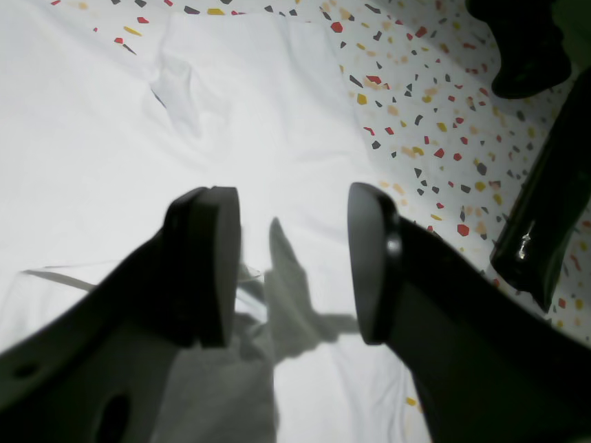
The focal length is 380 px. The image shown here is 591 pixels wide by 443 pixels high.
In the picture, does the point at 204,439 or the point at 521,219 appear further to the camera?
the point at 521,219

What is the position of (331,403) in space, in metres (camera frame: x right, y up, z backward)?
(0.026, -0.131, -0.272)

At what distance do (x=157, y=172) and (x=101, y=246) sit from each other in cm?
6.5

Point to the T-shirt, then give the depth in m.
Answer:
(19,131), 0.243 m

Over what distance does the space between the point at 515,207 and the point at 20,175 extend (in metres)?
0.45

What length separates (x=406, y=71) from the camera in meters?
0.40

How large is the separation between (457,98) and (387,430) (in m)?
0.35

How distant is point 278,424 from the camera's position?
254 millimetres

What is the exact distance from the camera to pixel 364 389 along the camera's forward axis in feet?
0.94

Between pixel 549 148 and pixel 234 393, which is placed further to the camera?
pixel 549 148

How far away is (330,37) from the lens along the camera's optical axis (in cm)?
36.9

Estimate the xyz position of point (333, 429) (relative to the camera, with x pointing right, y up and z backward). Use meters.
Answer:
(0.027, -0.148, -0.268)

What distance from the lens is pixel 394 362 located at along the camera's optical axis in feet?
0.99

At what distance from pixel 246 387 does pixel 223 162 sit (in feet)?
0.54

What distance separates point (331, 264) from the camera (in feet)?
1.00

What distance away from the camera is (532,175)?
437mm

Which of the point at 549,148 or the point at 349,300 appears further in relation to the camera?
the point at 549,148

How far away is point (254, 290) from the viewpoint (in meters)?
0.28
